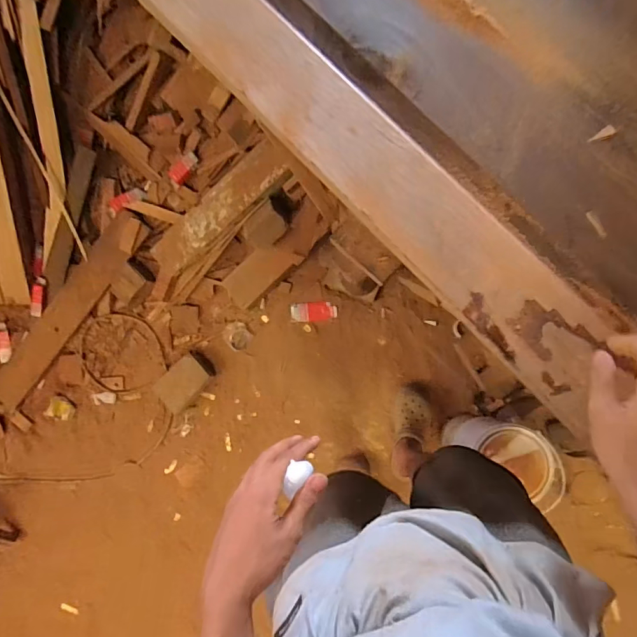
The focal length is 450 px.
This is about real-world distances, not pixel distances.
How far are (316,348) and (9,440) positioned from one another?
112.9 cm

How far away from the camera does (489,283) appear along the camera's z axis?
1.707 ft

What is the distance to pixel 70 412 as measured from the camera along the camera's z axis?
1.52m

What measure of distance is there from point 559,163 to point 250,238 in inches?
39.14

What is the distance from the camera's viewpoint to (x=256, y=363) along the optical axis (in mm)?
1460

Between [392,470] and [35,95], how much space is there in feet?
5.02

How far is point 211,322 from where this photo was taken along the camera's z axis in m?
1.48

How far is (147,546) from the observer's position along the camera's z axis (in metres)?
1.46

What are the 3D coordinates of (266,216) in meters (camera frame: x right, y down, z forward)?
(-0.154, -0.302, 1.367)

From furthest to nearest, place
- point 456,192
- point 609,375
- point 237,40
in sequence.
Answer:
point 237,40 → point 456,192 → point 609,375

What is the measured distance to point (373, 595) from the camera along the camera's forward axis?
1.269ft

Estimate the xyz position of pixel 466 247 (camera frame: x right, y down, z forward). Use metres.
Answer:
(0.173, -0.082, 0.524)

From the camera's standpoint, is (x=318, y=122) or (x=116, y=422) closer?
(x=318, y=122)

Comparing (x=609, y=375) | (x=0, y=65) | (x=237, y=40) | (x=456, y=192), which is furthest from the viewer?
(x=0, y=65)

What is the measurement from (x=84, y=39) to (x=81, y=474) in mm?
1338

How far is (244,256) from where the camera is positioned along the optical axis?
1458 millimetres

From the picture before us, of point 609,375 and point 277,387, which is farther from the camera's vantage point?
point 277,387

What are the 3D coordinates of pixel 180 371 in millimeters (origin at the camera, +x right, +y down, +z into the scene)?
(-457, 178, 1482)

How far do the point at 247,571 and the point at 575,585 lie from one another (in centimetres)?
30.6

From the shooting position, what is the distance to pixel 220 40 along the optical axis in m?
0.62

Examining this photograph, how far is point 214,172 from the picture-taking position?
57.98 inches

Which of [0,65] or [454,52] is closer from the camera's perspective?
[454,52]

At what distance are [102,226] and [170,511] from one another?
0.97 meters
